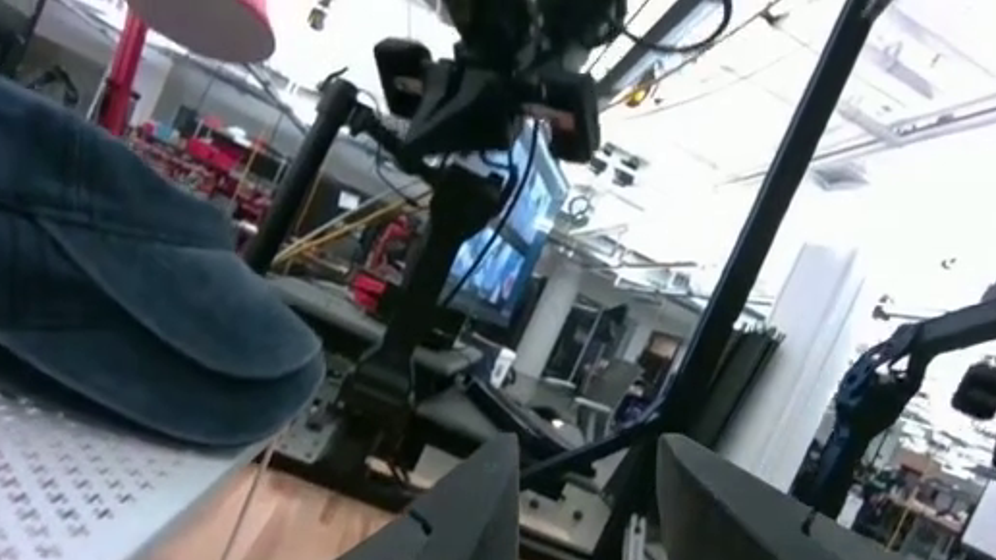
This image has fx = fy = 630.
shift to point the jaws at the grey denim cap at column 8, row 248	Left: 20.7 cm, up: 1.2 cm.
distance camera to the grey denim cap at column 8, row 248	23.0 cm.
